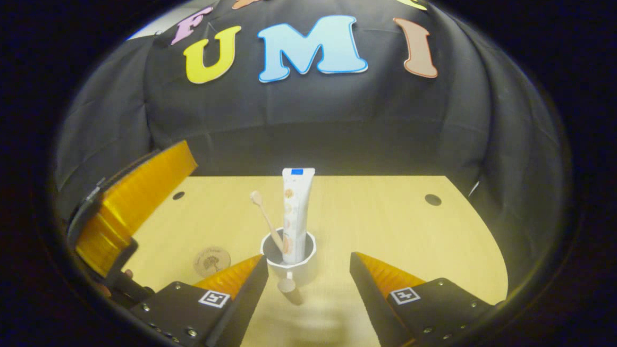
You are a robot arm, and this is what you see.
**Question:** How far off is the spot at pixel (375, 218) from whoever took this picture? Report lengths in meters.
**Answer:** That's 0.398 m.

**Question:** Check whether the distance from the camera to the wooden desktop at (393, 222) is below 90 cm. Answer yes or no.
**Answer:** Yes.

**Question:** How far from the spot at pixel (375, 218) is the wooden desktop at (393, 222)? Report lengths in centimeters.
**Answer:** I'd say 5.0 cm.

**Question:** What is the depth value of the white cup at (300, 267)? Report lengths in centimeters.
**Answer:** I'd estimate 20.9 cm.

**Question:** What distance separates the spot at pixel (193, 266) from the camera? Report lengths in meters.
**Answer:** I'd estimate 0.273 m.

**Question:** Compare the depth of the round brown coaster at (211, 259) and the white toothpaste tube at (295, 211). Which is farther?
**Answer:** The round brown coaster, I'd say.

